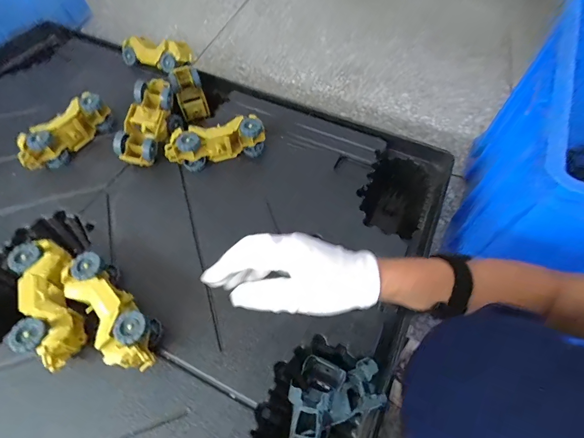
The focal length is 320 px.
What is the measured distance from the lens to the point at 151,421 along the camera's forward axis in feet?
1.268

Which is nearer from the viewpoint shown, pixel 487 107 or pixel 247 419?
pixel 247 419

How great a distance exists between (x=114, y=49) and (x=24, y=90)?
21.2 cm

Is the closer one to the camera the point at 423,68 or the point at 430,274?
the point at 430,274

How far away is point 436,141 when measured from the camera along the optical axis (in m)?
0.751

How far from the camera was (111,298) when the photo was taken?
1.339ft

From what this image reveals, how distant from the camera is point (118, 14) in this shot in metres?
1.117

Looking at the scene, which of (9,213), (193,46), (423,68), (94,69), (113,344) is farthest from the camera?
(193,46)

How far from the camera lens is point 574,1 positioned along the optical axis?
461mm

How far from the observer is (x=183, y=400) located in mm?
401

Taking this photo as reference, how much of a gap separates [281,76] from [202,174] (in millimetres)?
469

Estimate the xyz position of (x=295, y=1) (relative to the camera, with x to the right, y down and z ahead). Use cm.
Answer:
(1.2, -70.9, 104.6)

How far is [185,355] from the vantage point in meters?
0.430

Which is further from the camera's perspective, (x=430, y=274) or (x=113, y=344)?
(x=113, y=344)

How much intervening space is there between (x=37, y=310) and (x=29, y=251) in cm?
9.3

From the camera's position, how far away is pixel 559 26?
501mm

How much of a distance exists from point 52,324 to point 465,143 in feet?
2.745

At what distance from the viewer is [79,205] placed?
54.6 cm

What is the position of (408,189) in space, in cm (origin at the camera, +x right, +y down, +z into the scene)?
(23.7, -6.1, 65.2)

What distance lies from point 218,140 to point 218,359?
1.159ft

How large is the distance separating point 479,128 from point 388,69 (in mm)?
305

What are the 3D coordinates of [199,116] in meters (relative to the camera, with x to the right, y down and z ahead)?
(-0.199, -0.223, 0.697)

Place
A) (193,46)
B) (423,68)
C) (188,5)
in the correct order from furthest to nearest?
(188,5), (193,46), (423,68)
